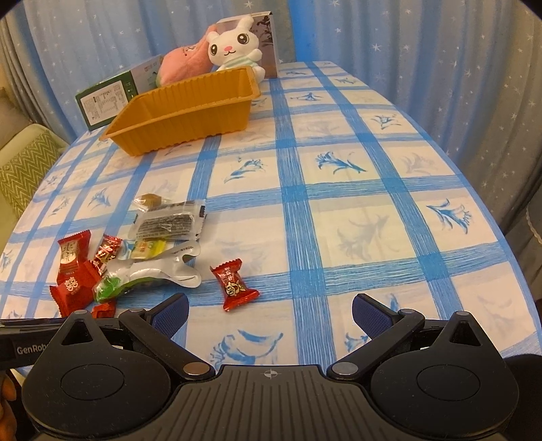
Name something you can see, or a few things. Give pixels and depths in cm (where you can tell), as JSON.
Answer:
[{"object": "lone red candy", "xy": [234, 285], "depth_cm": 19.4}, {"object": "white rabbit toy", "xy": [234, 47], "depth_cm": 44.0}, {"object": "orange tray", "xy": [190, 109]}, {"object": "green cushion", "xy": [23, 166]}, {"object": "pink plush", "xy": [185, 64], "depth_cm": 51.9}, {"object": "green box", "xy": [104, 101], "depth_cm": 50.0}]

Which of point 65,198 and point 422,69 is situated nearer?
point 65,198

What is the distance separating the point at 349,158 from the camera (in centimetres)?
30.6

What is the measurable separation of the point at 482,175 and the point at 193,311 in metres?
1.242

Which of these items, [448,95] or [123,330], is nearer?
[123,330]

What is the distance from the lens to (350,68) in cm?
66.8

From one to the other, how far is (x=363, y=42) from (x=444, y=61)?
0.966ft

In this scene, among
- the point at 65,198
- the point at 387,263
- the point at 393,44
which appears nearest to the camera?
the point at 387,263

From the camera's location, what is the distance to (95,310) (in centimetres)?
19.5

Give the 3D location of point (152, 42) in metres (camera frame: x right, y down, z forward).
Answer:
(-0.451, -0.736, 0.684)

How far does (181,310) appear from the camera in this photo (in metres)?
0.115

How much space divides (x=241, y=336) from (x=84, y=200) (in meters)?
0.351

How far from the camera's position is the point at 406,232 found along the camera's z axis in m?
0.222

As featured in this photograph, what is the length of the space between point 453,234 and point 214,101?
0.494 meters

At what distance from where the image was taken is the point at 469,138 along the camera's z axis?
726 millimetres

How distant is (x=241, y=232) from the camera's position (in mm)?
250

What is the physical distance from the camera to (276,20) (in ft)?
1.887

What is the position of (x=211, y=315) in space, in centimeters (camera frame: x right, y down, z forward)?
(-4.8, 6.7, 19.6)
